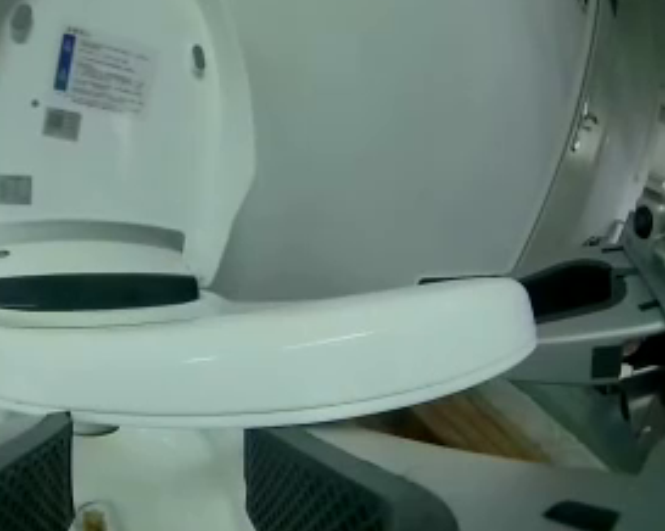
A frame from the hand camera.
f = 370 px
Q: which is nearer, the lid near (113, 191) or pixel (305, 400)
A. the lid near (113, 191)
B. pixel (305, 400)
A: B. pixel (305, 400)
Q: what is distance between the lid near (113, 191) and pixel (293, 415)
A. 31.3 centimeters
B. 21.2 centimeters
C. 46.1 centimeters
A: C. 46.1 centimeters
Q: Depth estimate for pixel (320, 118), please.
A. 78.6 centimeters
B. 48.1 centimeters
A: A. 78.6 centimeters
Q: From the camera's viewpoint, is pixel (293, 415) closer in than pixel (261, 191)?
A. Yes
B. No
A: A. Yes
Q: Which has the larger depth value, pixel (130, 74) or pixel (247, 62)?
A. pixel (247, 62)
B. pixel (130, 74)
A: A. pixel (247, 62)
